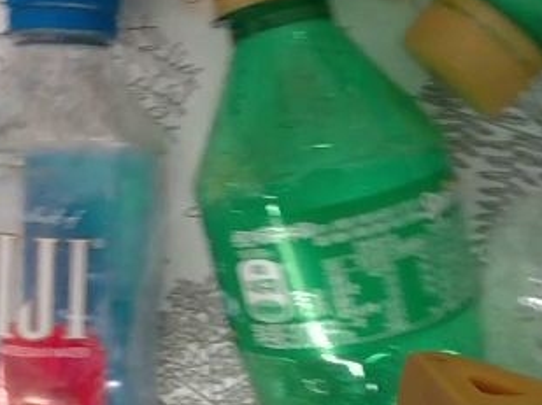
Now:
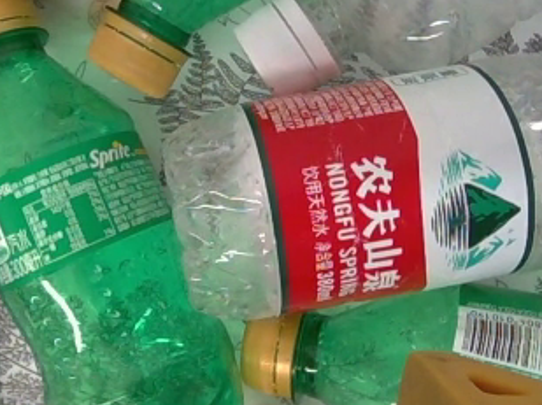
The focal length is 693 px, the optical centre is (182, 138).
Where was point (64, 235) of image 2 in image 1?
[380, 310]
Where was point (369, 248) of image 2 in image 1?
out of view
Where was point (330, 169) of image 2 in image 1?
out of view
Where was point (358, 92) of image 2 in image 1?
out of view
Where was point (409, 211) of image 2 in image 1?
out of view
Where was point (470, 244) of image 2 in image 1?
out of view
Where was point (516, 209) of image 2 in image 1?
out of view
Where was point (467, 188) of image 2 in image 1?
out of view
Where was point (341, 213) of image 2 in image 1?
out of view
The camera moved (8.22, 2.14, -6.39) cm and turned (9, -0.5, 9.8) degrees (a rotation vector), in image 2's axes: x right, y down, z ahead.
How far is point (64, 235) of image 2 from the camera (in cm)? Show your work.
Same point in image 1: (380, 310)
Lens distortion: small
Corrected for the turn = (380, 310) rotated by (-9, 0.5, -9.8) degrees = (434, 392)
Disparity in x = 434 − 64 = 370 px
Pixels from centre = 434 − 182 = 252 px
Depth = (focal length × move right − pixels from centre × move ahead) ÷ disparity = (693 × 8.22 − 252 × (-6.39)) ÷ 370 = (5696.46 − (-1610.28)) ÷ 370 = 7306.74 ÷ 370 = 19.7 cm
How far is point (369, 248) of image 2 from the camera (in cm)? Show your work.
Same point in image 1: out of view, so can't triangulate
Estimated depth ≈ 17.2 cm
